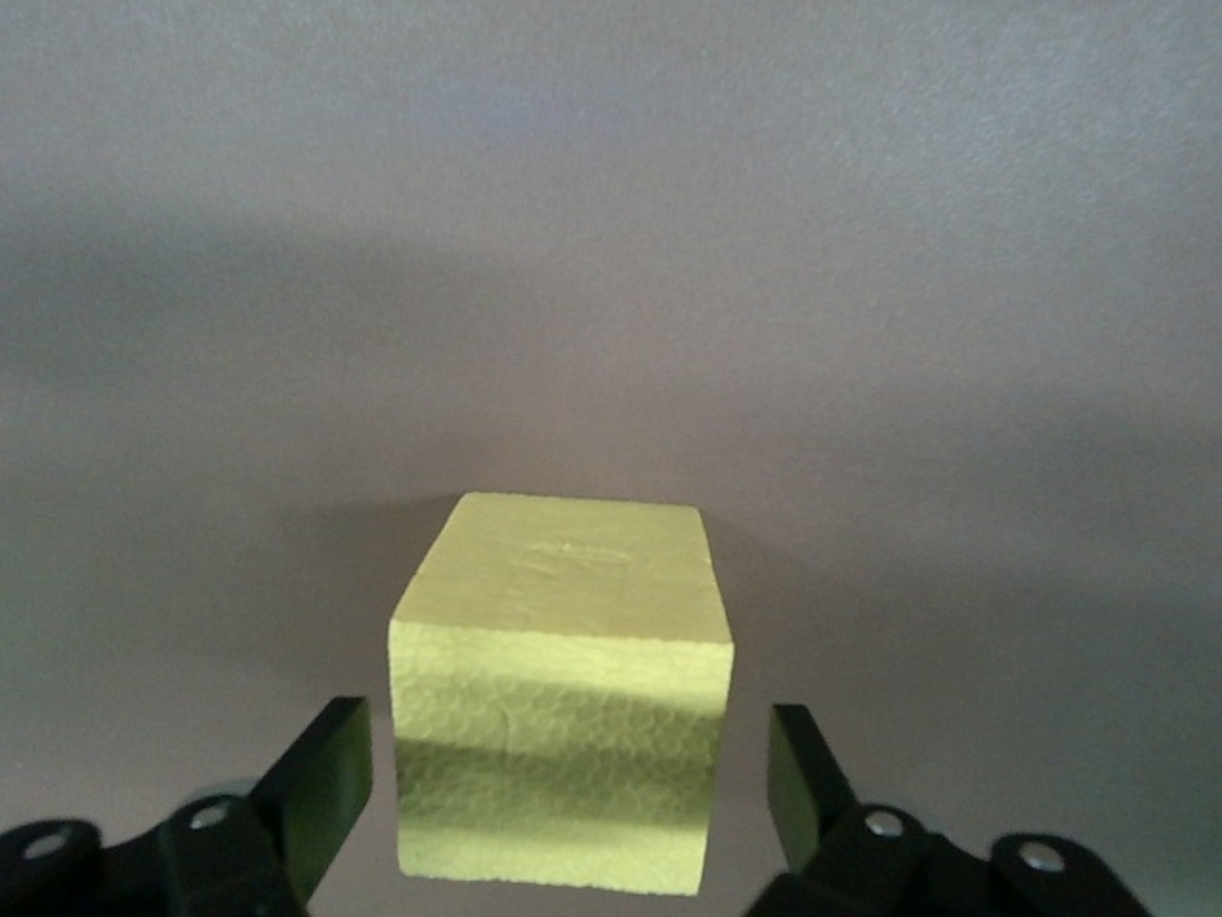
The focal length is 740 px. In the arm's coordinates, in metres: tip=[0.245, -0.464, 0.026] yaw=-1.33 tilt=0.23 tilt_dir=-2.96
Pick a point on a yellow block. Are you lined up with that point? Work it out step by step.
Yellow block: pixel (562, 650)
Going straight down, the gripper lands at: (570, 746)
Gap right in the picture ≈ 0.003 m
Gap up in the picture ≈ 0.045 m
Picture right, in the arm's axes = (cos(yaw), sin(yaw)) = (cos(-1.33), sin(-1.33)) = (0.238, -0.971)
Picture up, in the arm's axes = (-sin(yaw), cos(yaw)) = (0.971, 0.238)
Move = gap right * picture right + gap up * picture up = 0.003 * (0.238, -0.971) + 0.045 * (0.971, 0.238) = (0.044, 0.008) m
Target = tip + move = (0.245, -0.464) + (0.044, 0.008) = (0.289, -0.456) m
Distance to move = sqrt(0.044^2 + 0.008^2) = 0.045 m
Lined up (within 0.02 m)? 0.045 >= 0.02, so no
